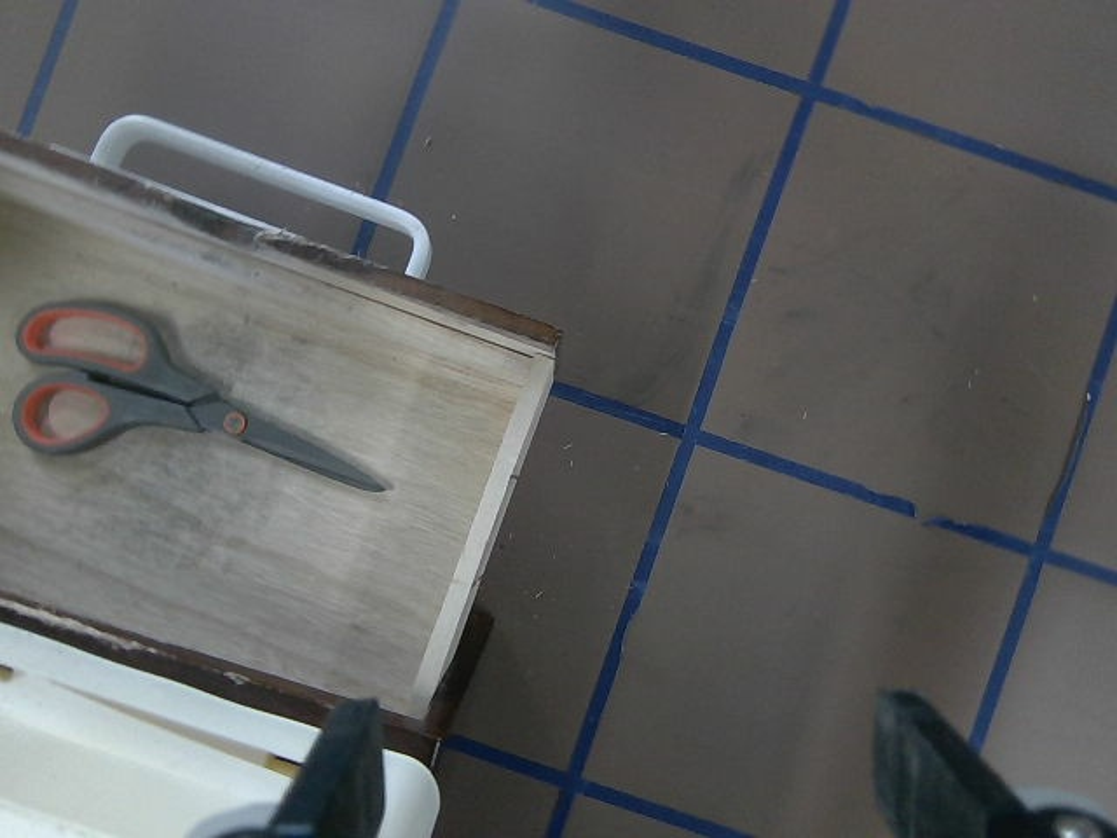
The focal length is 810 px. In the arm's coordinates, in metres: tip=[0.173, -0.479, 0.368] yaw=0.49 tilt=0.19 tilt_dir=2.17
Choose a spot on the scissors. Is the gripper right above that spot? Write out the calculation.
Scissors: pixel (126, 384)
Going straight down, the gripper lands at: (600, 557)
Error right in the picture ≈ -0.237 m
Error up in the picture ≈ 0.102 m
Picture right, in the arm's axes = (cos(yaw), sin(yaw)) = (cos(0.49), sin(0.49)) = (0.882, 0.471)
Picture up, in the arm's axes = (-sin(yaw), cos(yaw)) = (-0.471, 0.882)
Move = error right × picture right + error up × picture up = -0.237 × (0.882, 0.471) + 0.102 × (-0.471, 0.882) = (-0.257, -0.022) m
Goal = tip + move = (0.173, -0.479) + (-0.257, -0.022) = (-0.084, -0.501) m
Distance to move = √((-0.257)² + (-0.022)²) = 0.258 m
Lined up (within 0.02 m)? 0.258 ≥ 0.02, so no
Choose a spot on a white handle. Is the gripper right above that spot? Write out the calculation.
White handle: pixel (133, 130)
Going straight down, the gripper lands at: (600, 557)
Error right in the picture ≈ -0.219 m
Error up in the picture ≈ 0.220 m
Picture right, in the arm's axes = (cos(yaw), sin(yaw)) = (cos(0.49), sin(0.49)) = (0.882, 0.471)
Picture up, in the arm's axes = (-sin(yaw), cos(yaw)) = (-0.471, 0.882)
Move = error right × picture right + error up × picture up = -0.219 × (0.882, 0.471) + 0.220 × (-0.471, 0.882) = (-0.297, 0.091) m
Goal = tip + move = (0.173, -0.479) + (-0.297, 0.091) = (-0.124, -0.388) m
Distance to move = √((-0.297)² + 0.091²) = 0.311 m
Lined up (within 0.02 m)? 0.311 ≥ 0.02, so no
